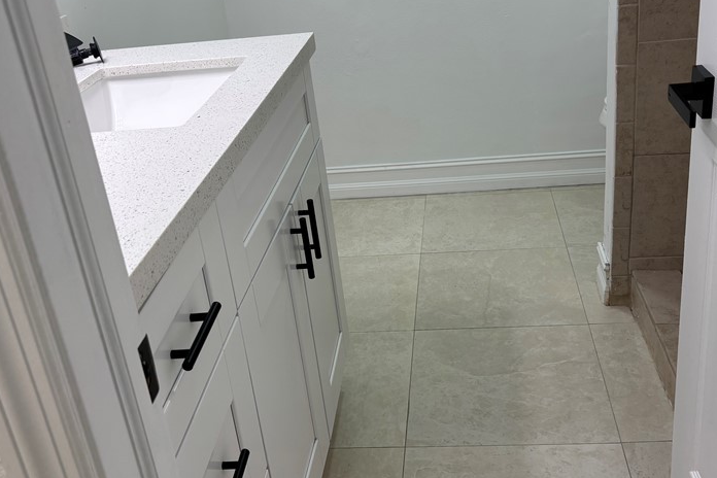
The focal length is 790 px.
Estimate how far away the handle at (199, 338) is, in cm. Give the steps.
Edge pixels: (215, 301), (183, 370)
Physical span ~ 8.9 cm
Span in pixels = sqrt((215 - 183)**2 + (370 - 301)**2) = 76 px
Distance = focal length * physical span / span in pixels = 790 * 8.9 / 76 = 92.5 cm
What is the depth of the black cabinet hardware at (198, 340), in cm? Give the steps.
Edge pixels: (216, 301), (182, 369)
Physical span ~ 8.9 cm
Span in pixels = sqrt((216 - 182)**2 + (369 - 301)**2) = 76 px
Distance = focal length * physical span / span in pixels = 790 * 8.9 / 76 = 92.5 cm
